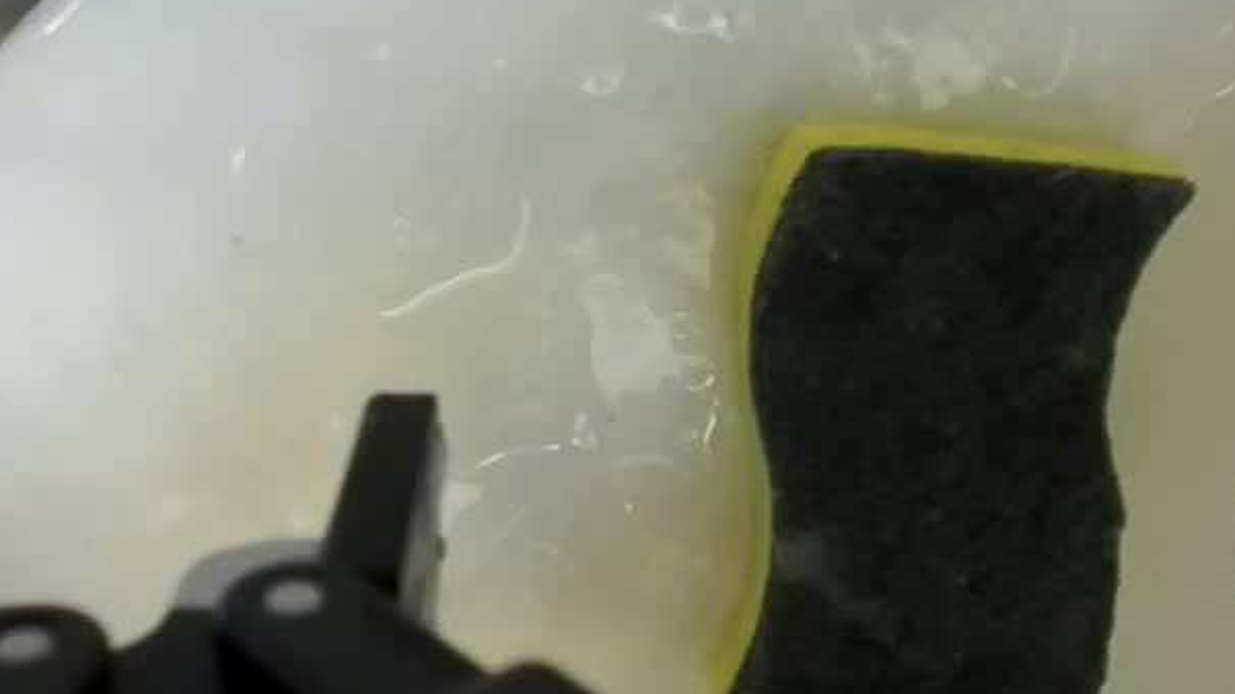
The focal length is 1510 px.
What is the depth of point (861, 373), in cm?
27.1
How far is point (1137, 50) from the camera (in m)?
0.279
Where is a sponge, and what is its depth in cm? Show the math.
Position in the image: (947, 252)
Opposite edges: (753, 417), (1111, 461)
Size in the image = sqrt((1111 - 753)**2 + (461 - 417)**2) = 361 px
Real size ~ 6.9 cm
Distance from the camera = focal length * real size / size in the image = 1510 * 6.9 / 361 = 28.9 cm
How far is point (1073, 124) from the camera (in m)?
0.283
